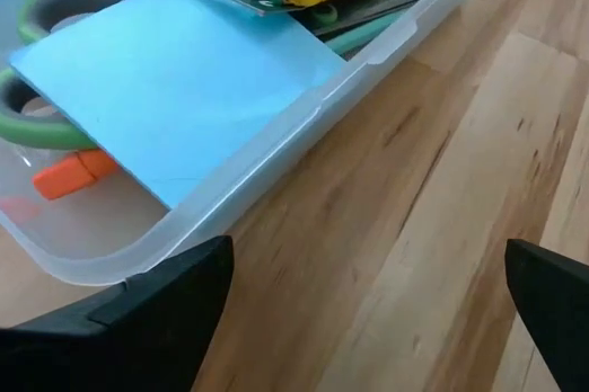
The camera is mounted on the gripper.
* **lateral correction for the orange marker located at (86, 166):** Left.
* **the orange marker located at (86, 166) forward separation from the jaw tips along the gripper's pointing direction:** 0.6 in.
